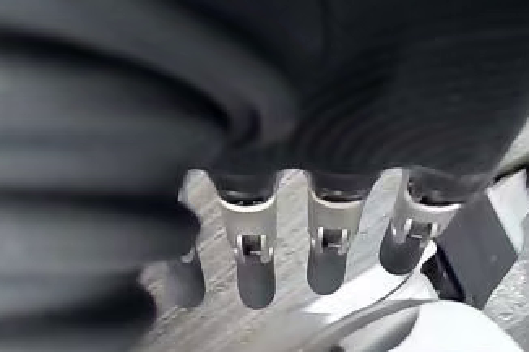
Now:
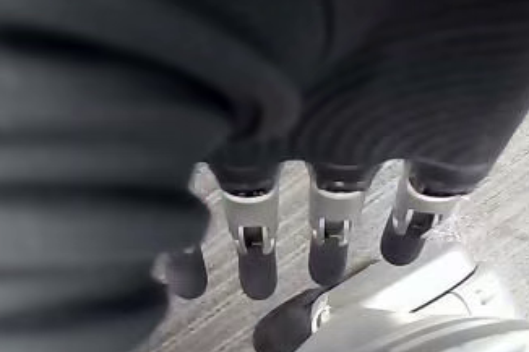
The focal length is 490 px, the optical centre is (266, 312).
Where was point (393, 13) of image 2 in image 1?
on the gripper
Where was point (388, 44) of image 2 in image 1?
on the gripper
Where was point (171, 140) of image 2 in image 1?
on the gripper
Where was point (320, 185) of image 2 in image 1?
on the gripper
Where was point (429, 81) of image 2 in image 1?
on the gripper
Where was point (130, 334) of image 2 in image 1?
on the gripper
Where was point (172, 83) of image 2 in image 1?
on the gripper
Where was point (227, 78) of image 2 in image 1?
on the gripper
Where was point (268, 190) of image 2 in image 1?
on the gripper
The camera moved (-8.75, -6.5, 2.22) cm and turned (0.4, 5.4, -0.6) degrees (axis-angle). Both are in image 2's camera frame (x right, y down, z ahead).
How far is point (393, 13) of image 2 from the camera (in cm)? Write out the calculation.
In image 1: it moves with the camera, so can't triangulate
Depth ≈ 6.3 cm
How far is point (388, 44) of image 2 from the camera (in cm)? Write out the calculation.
In image 1: it moves with the camera, so can't triangulate
Depth ≈ 6.8 cm
